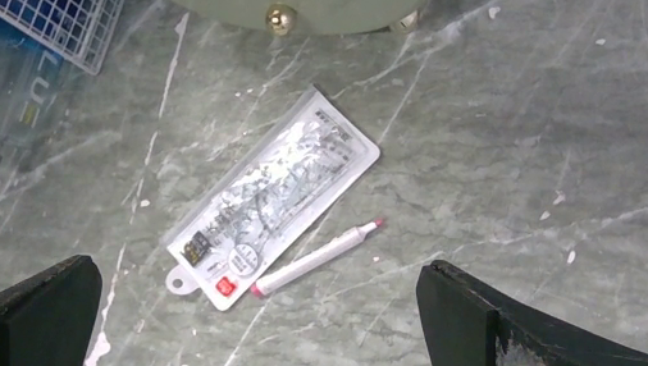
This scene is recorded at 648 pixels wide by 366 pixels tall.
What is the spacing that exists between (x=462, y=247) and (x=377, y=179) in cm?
7.9

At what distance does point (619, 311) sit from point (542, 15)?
213mm

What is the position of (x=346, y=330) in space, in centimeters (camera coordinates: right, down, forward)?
(1.5, 10.7, 40.2)

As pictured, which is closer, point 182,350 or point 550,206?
point 550,206

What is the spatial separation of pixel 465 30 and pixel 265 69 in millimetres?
160

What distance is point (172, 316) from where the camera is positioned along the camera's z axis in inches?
17.14

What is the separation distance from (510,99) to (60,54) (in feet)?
1.202

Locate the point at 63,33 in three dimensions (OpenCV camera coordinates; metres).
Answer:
(-0.225, -0.129, 0.465)

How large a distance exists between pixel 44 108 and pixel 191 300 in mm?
237

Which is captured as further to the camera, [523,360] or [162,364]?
[162,364]

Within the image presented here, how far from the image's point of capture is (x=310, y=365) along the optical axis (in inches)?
15.83

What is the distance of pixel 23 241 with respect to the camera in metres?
0.486

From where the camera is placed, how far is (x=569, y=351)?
84mm

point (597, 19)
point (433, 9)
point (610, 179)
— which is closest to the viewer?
point (610, 179)

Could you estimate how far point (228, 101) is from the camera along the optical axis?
0.468 m

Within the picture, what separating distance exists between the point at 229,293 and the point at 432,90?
0.218 m

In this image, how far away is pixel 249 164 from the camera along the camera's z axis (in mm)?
447

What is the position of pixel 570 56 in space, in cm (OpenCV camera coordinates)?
(17.3, -8.9, 41.0)

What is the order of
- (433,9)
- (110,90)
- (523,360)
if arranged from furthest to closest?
1. (110,90)
2. (433,9)
3. (523,360)

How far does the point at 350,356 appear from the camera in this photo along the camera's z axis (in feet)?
1.302

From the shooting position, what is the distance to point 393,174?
0.420 m

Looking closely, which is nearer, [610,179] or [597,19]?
[610,179]

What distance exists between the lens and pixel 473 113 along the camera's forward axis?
1.367 ft
